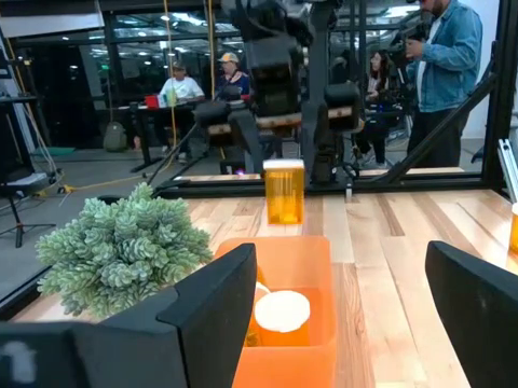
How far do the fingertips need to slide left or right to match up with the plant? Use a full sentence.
To line the gripper up with the plant, it needs to move 0.176 metres to the left.
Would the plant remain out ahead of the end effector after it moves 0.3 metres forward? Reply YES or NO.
NO
